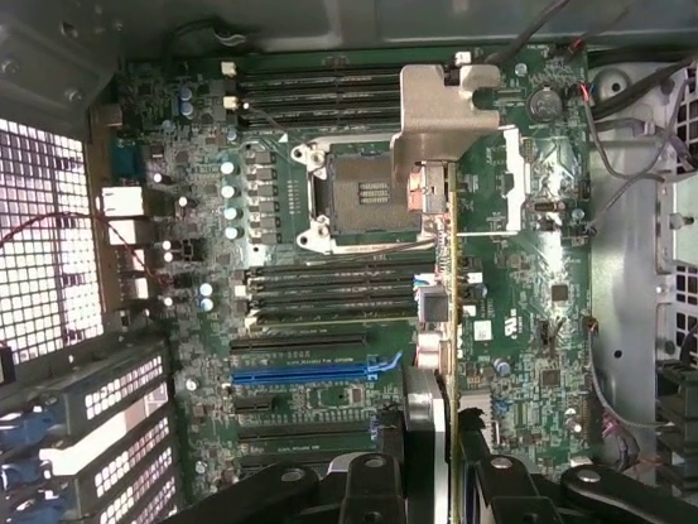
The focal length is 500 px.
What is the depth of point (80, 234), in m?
0.28
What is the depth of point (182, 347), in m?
0.33
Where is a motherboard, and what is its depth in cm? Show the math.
Pixel: (327, 265)
Endpoints: (125, 283), (588, 254)
Apparent size = sqrt((588 - 125)^2 + (283 - 254)^2) = 464 px
Actual size ≈ 29.9 cm
Distance = focal length * actual size / apparent size = 500 * 29.9 / 464 = 32.2 cm
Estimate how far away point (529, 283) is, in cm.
33.3
